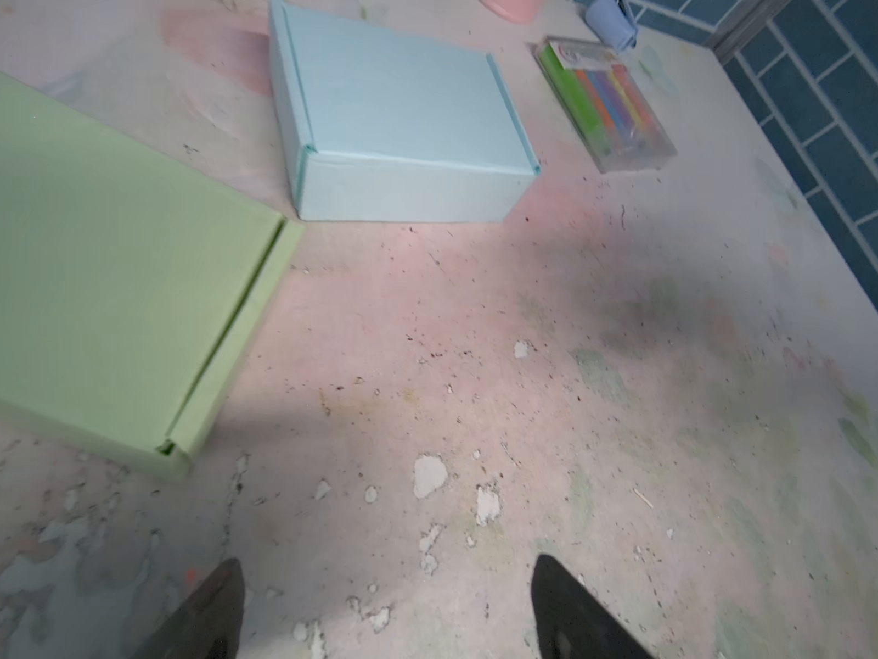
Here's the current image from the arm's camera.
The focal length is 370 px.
1. What lateral and vertical jog brings the TCP onto the line toward the light blue box near (x=404, y=135)?
right 1.4 cm, up 9.9 cm
2. Give the along-axis distance from the fingertip plane to the light blue box near (x=404, y=135).
17.4 cm
